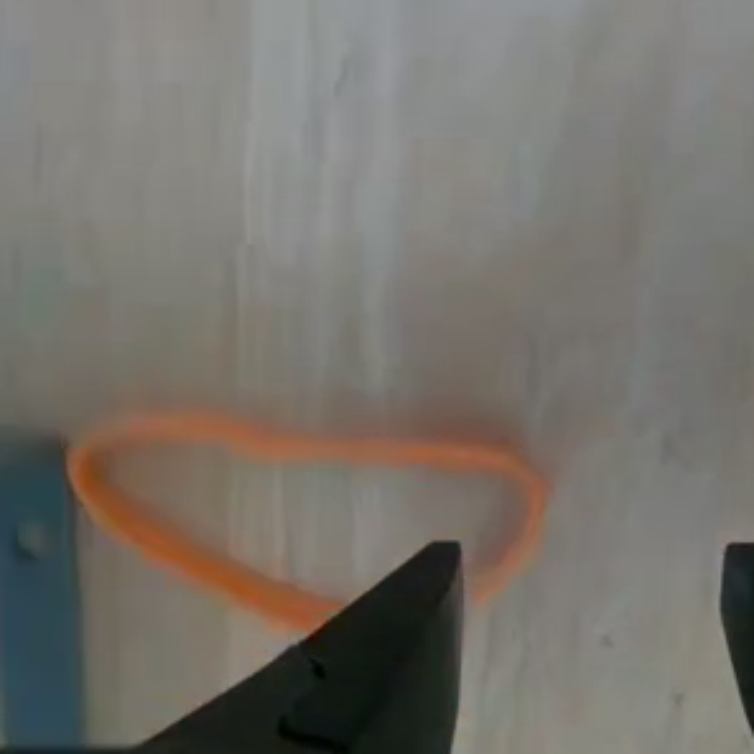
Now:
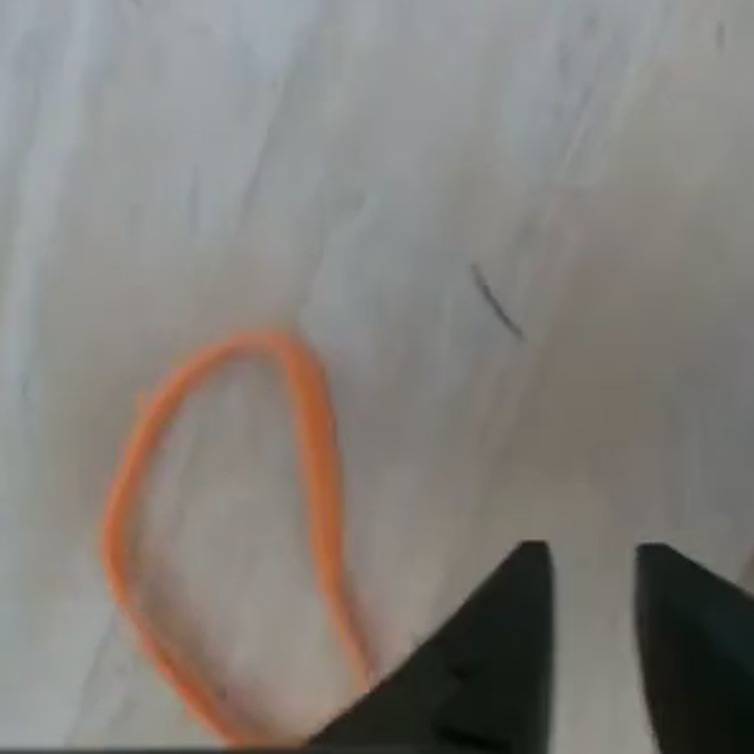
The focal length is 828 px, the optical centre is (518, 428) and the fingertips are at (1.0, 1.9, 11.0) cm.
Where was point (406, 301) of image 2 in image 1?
[732, 229]
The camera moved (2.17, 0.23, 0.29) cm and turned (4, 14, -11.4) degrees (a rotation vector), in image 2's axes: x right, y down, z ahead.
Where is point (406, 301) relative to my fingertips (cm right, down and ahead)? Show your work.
Same point in image 1: (732, 229)
Lens distortion: small
Corrected for the turn = (732, 229) rotated by (-4, -14, 11.4) degrees = (552, 319)
Shift in x = 552 − 406 = 146 px
Pixels from centre = 552 − 518 = 34 px
Depth = (focal length × move right − pixels from centre × move ahead) / shift = (828 × 2.17 − 34 × 0.29) / 146 = (1796.76 − 9.86) / 146 = 1786.9 / 146 = 12.2 cm
Right of the camera = (x − centre x) × depth / focal length = (406 − 518) × 12.2 / 828 = -1.7 cm
Down from the camera = (y − centre y) × depth / focal length = (301 − 428) × 12.2 / 828 = -1.9 cm
Offset = (right, down, depth) − fingertips = (-1.7, -1.9, 12.2) − (1.0, 1.9, 11.0) = (-2.7, -3.8, 1.2) cm
If I closed now, would that point be between the fingertips? no
